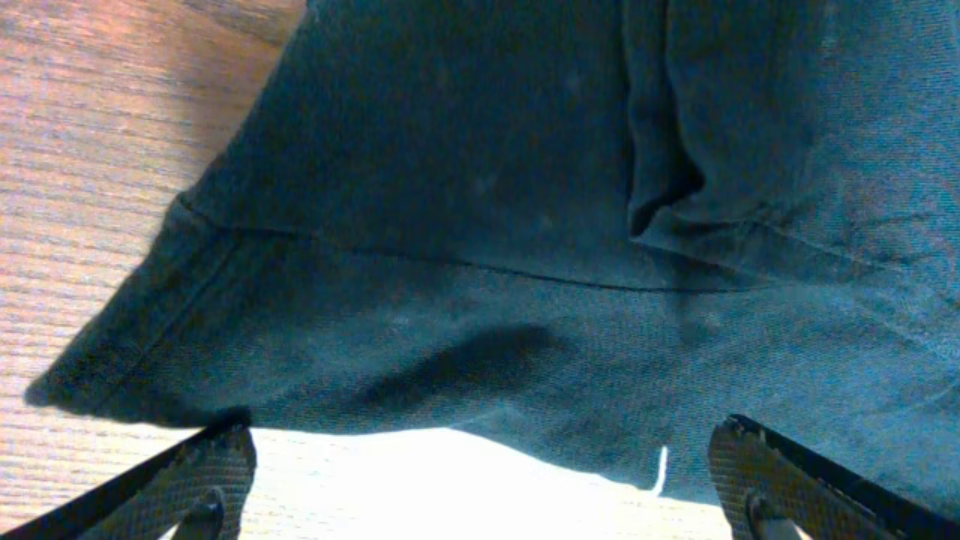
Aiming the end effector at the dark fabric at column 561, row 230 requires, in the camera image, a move up.
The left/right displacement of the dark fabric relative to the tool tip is two centimetres to the right.
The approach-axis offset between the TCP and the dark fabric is three centimetres.
